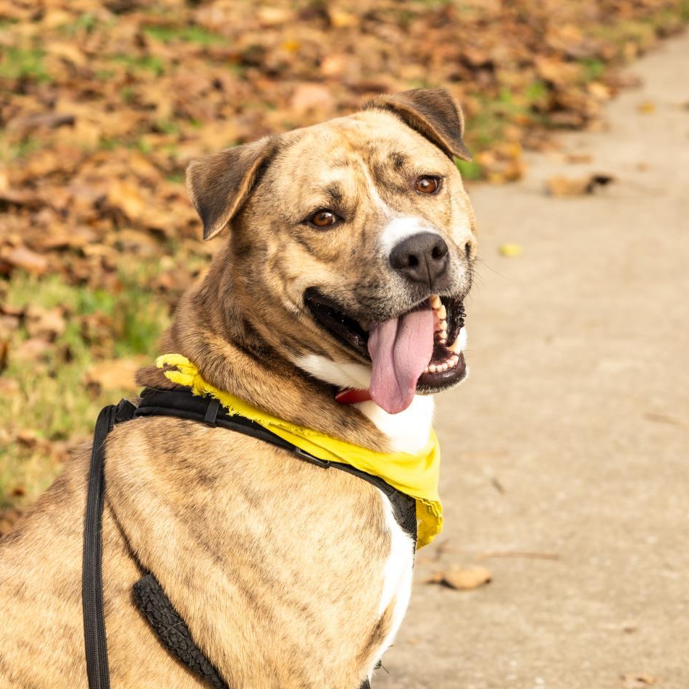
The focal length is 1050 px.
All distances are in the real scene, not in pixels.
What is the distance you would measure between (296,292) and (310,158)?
500 mm

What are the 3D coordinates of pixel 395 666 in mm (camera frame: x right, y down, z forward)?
(197, 1253, 4060)

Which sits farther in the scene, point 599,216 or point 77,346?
point 599,216

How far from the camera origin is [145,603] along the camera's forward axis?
2.92 meters

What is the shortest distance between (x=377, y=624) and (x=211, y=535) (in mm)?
552

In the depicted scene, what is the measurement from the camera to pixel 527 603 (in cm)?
441

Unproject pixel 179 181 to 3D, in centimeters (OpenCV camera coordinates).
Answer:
(-125, -124, 793)

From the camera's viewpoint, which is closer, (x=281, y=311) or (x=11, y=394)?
(x=281, y=311)

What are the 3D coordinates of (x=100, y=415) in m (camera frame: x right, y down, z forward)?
(-0.77, 0.22, 3.28)

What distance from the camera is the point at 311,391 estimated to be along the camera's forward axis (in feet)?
10.7

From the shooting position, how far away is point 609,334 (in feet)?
22.2

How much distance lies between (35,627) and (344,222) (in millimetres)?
1570

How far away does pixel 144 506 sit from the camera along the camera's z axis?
3043mm

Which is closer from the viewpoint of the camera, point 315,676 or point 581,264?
point 315,676

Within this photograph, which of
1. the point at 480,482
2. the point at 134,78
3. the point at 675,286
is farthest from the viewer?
the point at 134,78

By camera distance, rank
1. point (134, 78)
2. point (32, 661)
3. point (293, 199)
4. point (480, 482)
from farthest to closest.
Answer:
point (134, 78) > point (480, 482) > point (293, 199) > point (32, 661)

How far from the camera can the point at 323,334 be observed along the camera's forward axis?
331 cm

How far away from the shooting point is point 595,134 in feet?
33.9

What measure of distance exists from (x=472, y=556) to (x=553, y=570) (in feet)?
1.21

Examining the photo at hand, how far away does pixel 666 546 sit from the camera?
4.69 meters

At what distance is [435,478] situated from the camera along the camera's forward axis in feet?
10.9

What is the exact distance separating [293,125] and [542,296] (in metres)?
2.93

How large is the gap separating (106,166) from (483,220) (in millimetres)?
3012
